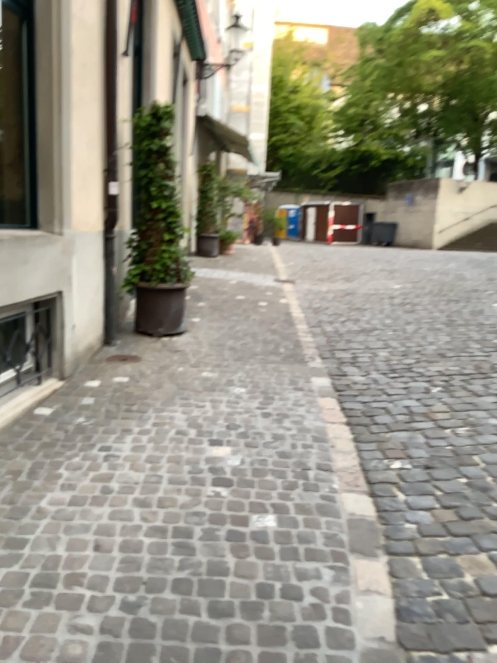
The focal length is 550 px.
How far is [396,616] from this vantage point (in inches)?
75.8

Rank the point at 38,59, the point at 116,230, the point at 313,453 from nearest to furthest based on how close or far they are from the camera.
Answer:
the point at 313,453 → the point at 38,59 → the point at 116,230

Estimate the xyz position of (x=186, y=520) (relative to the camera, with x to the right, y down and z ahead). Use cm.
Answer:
(-27, 83, 237)

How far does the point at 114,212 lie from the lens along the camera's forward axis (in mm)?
4785

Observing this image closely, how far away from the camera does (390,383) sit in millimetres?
4297

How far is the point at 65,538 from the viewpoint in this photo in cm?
219

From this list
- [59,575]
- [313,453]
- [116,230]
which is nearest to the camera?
[59,575]

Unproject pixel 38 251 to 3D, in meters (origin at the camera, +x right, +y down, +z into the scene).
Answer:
(-1.29, -0.48, 3.34)

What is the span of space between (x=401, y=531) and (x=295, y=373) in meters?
2.13

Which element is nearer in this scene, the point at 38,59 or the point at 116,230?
the point at 38,59

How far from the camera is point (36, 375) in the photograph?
149 inches

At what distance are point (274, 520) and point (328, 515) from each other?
26cm

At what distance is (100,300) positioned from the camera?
4453 millimetres

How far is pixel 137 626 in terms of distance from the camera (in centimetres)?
179

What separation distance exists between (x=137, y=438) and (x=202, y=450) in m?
0.39

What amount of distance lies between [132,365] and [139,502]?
6.43ft

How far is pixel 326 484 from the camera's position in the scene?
9.06ft

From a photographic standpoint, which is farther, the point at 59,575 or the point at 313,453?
the point at 313,453

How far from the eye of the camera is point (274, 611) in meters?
1.89

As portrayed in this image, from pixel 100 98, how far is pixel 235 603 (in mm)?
3881

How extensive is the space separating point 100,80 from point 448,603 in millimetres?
4238

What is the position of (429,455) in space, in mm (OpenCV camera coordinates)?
(1023, 716, 3098)

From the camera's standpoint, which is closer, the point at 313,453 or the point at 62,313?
the point at 313,453
